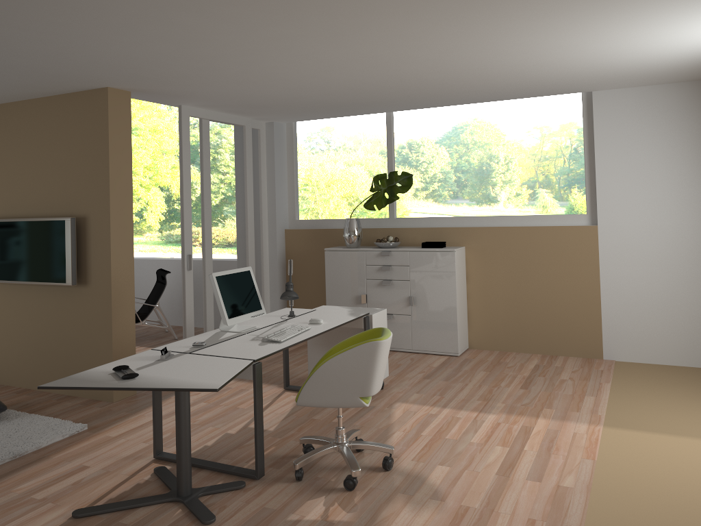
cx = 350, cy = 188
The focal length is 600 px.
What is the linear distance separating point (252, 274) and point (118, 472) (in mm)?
1571

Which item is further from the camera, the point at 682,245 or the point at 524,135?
the point at 524,135

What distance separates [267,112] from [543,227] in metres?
3.18

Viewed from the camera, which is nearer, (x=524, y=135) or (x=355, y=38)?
(x=355, y=38)

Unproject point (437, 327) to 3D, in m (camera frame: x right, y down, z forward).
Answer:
(0.89, 1.44, 6.23)

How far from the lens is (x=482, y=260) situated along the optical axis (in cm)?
641

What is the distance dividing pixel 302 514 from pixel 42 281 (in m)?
3.33

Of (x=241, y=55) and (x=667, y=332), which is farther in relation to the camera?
(x=667, y=332)

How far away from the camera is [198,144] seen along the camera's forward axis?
6248mm

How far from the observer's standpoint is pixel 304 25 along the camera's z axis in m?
3.52

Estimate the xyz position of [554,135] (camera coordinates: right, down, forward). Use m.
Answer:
(2.11, -0.55, 6.21)

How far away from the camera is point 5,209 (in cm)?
563

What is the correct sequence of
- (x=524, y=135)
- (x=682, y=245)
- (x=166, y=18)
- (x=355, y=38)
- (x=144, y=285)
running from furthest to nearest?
(x=144, y=285)
(x=524, y=135)
(x=682, y=245)
(x=355, y=38)
(x=166, y=18)

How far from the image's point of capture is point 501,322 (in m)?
6.31

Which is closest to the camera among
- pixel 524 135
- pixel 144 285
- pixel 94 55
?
pixel 94 55

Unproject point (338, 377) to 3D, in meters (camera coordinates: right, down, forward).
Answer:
(-0.07, 1.08, 3.44)

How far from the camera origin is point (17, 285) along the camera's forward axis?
553 centimetres

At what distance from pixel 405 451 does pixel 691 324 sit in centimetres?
331

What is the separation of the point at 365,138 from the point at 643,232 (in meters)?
3.14

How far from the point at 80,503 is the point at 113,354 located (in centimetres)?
185

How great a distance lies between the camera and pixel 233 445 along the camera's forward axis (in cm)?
400

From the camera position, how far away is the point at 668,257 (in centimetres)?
564

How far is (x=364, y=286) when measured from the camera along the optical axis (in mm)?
6599
